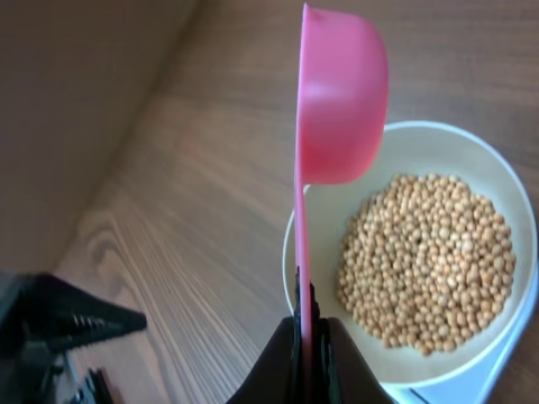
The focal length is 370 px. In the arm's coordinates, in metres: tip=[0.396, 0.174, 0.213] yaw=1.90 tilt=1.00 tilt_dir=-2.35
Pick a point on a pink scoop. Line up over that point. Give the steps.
Pink scoop: at (343, 55)
Where the gripper would land: (464, 352)
Error right in the picture ≈ 0.020 m (measured in the arm's xy plane; from this camera angle, the point appears left of the landing spot)
Error up in the picture ≈ 0.076 m
Picture right, in the arm's axes = (cos(yaw), sin(yaw)) = (cos(1.90), sin(1.90)) = (-0.323, 0.946)
Picture up, in the arm's axes = (-sin(yaw), cos(yaw)) = (-0.946, -0.323)
Move = error right × picture right + error up × picture up = 0.020 × (-0.323, 0.946) + 0.076 × (-0.946, -0.323) = (-0.078, -0.006) m
Goal = tip + move = (0.396, 0.174) + (-0.078, -0.006) = (0.318, 0.168) m
Length of the move = √((-0.078)² + (-0.006)²) = 0.078 m
Already lined up (within 0.02 m)? 0.078 ≥ 0.02, so no
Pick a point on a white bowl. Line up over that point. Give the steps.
White bowl: at (425, 147)
Where the gripper would land: (464, 352)
Error right in the picture ≈ -0.004 m
Error up in the picture ≈ 0.134 m
Picture right, in the arm's axes = (cos(yaw), sin(yaw)) = (cos(1.90), sin(1.90)) = (-0.323, 0.946)
Picture up, in the arm's axes = (-sin(yaw), cos(yaw)) = (-0.946, -0.323)
Move = error right × picture right + error up × picture up = -0.004 × (-0.323, 0.946) + 0.134 × (-0.946, -0.323) = (-0.125, -0.047) m
Goal = tip + move = (0.396, 0.174) + (-0.125, -0.047) = (0.271, 0.127) m
Length of the move = √((-0.125)² + (-0.047)²) = 0.134 m
Already lined up (within 0.02 m)? 0.134 ≥ 0.02, so no
